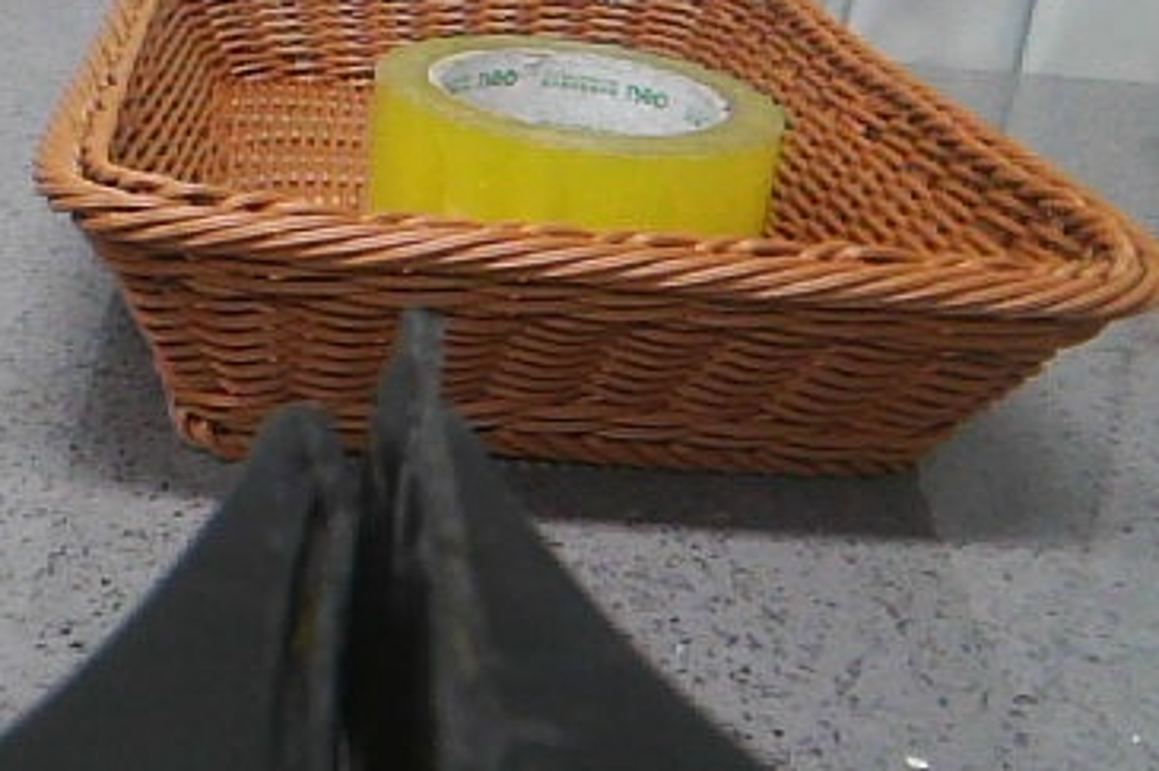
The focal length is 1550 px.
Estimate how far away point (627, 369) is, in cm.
33.0
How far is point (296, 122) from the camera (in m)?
0.57
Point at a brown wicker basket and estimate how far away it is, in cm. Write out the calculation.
Position in the image: (931, 261)
Opposite edges: (38, 183), (1118, 214)
Size in pixels = sqrt((1118 - 38)**2 + (214 - 183)**2) = 1080 px
Actual size ~ 24.0 cm
Distance = focal length * actual size / size in pixels = 1550 * 24.0 / 1080 = 34.4 cm
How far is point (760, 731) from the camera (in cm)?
27.2
